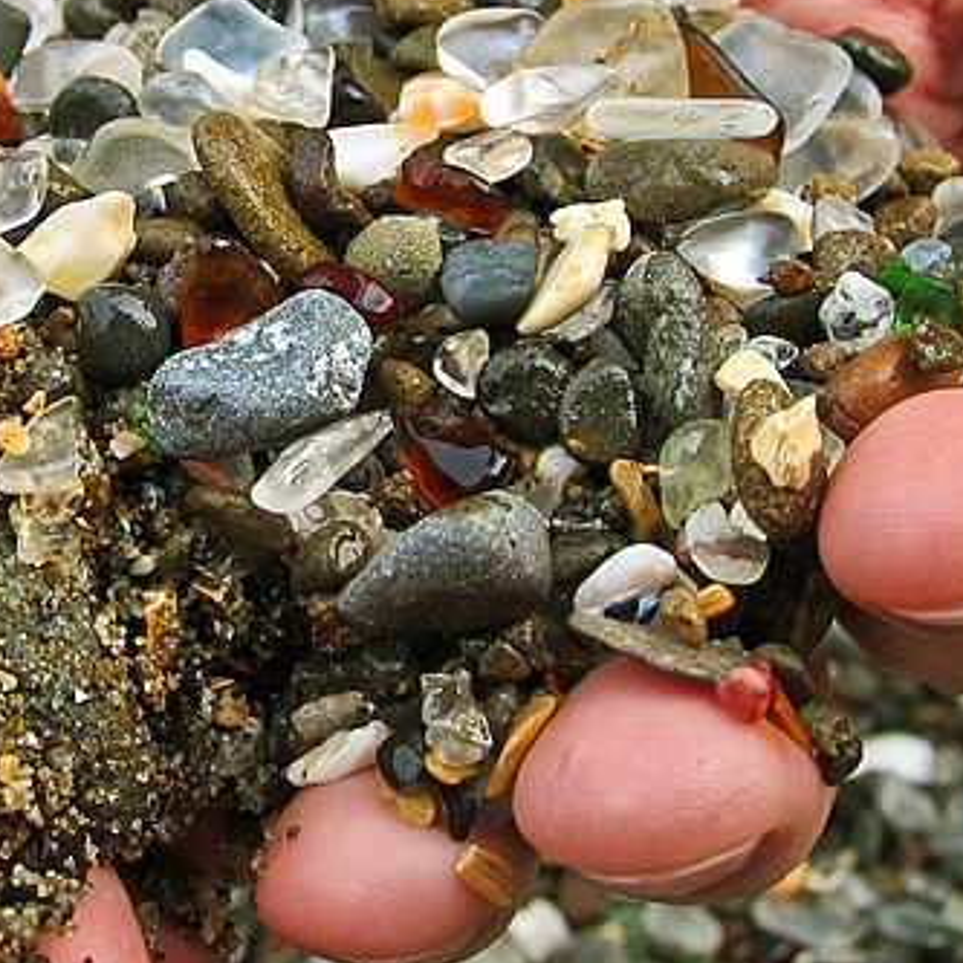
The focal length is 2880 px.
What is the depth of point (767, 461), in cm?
20.2
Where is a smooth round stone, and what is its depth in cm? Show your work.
Pixel: (261, 380)
Opposite edges: (151, 432), (371, 328)
Size in the image = √((371 - 151)² + (432 - 328)²) = 243 px
Physical size ≈ 1.8 cm
Depth = focal length · physical size / size in the image = 2880 · 1.8 / 243 = 21.3 cm
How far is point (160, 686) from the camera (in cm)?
21.3
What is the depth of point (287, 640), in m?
0.22
